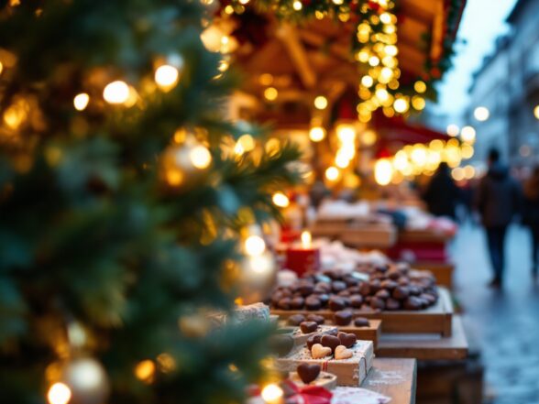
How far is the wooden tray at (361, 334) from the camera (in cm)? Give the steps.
Edges: (336, 325), (377, 348)
Physical size ~ 20.5 cm
Size in pixels = sqrt((377 - 336)**2 + (348 - 325)**2) = 47 px
Focal length ~ 850 px
Distance from the camera = focal length * physical size / size in pixels = 850 * 20.5 / 47 = 370.7 cm
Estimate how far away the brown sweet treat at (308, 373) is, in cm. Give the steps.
Edges: (296, 371), (320, 371)
Physical size ~ 7.8 cm
Size in pixels = 320 - 296 = 24 px
Distance from the camera = focal length * physical size / size in pixels = 850 * 7.8 / 24 = 276.2 cm
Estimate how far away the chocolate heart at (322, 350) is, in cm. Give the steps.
Edges: (310, 351), (332, 351)
Physical size ~ 7.9 cm
Size in pixels = 332 - 310 = 22 px
Distance from the camera = focal length * physical size / size in pixels = 850 * 7.9 / 22 = 305.2 cm
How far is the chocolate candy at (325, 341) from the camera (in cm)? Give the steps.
Edges: (315, 336), (340, 344)
Physical size ~ 9.6 cm
Size in pixels = sqrt((340 - 315)**2 + (344 - 336)**2) = 26 px
Distance from the camera = focal length * physical size / size in pixels = 850 * 9.6 / 26 = 313.8 cm
